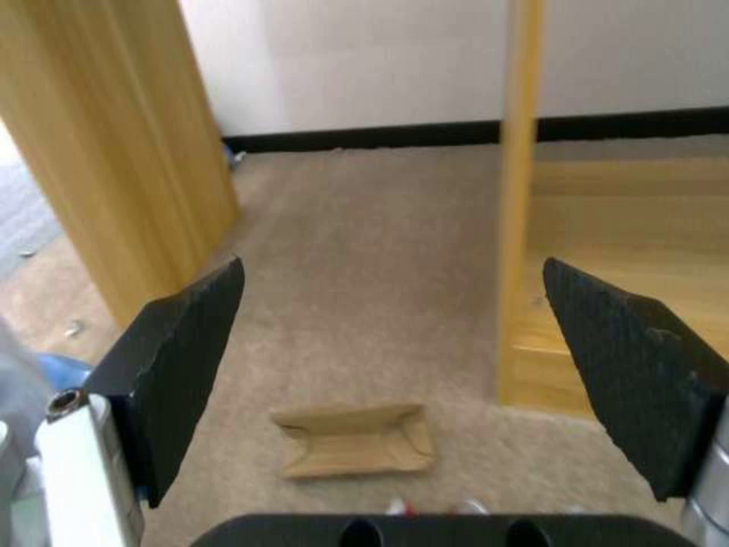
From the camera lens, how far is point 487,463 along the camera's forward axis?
466mm

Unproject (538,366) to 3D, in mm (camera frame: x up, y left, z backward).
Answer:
(-85, -211, -453)

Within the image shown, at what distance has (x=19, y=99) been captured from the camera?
1.723ft

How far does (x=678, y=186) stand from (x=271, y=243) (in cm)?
76.7

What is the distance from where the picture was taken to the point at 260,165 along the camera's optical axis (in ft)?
3.750

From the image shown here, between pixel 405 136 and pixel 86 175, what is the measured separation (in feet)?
2.398

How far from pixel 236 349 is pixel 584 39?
88.3 cm

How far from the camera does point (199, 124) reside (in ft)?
2.824

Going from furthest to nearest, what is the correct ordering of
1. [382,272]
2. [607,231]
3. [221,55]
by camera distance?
[221,55] > [382,272] > [607,231]

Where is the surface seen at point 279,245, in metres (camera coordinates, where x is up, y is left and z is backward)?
(0.049, 0.198, -0.848)

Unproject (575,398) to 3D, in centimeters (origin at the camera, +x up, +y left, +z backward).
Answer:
(-11.7, -26.1, -45.9)

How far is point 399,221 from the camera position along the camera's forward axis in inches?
32.73

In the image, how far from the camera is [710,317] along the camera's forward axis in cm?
43.5

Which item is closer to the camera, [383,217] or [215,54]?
[383,217]

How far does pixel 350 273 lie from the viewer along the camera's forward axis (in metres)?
0.745

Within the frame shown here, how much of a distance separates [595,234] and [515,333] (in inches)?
8.26

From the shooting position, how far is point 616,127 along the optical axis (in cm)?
86.9

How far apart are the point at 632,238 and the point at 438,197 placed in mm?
411

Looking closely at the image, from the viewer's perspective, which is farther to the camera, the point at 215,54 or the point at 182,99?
the point at 215,54

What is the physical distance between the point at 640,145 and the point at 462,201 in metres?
0.423

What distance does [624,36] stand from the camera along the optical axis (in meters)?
0.795

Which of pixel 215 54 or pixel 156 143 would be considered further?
pixel 215 54

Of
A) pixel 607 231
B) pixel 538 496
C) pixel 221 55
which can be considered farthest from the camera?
pixel 221 55
